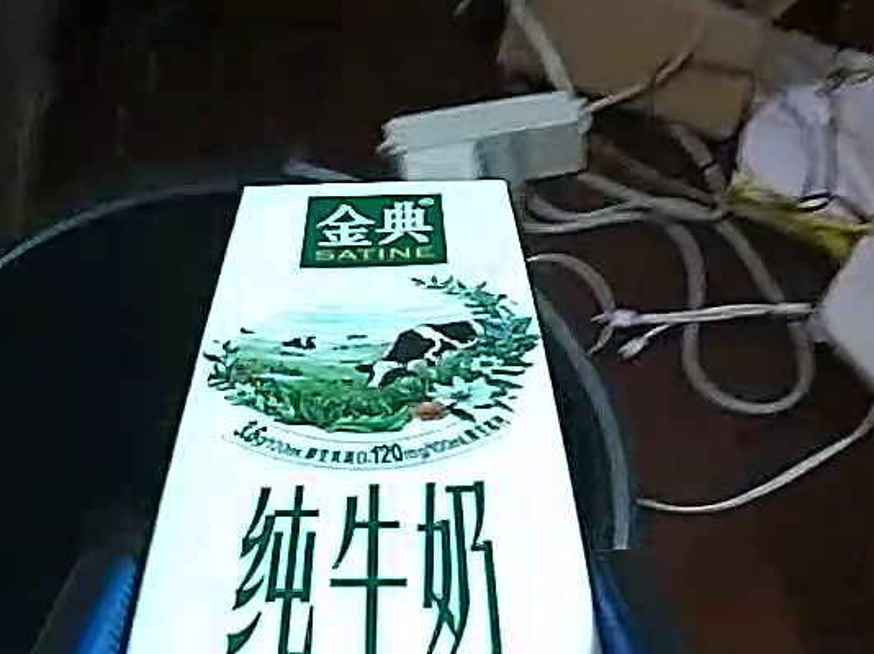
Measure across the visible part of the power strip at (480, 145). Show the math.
Actual span ≈ 13.7 cm
Edges: (391, 161), (588, 128)
Span in the image = √((588 - 391)² + (161 - 128)²) = 200 px
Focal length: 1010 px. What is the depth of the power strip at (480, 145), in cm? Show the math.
Distance = focal length × actual span / span in the image = 1010 × 13.7 / 200 = 69.2 cm
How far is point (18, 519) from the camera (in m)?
0.382
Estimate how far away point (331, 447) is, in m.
0.130
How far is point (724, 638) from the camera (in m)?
0.504
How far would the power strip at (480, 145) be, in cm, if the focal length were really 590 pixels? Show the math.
Distance = focal length × actual span / span in the image = 590 × 13.7 / 200 = 40.4 cm
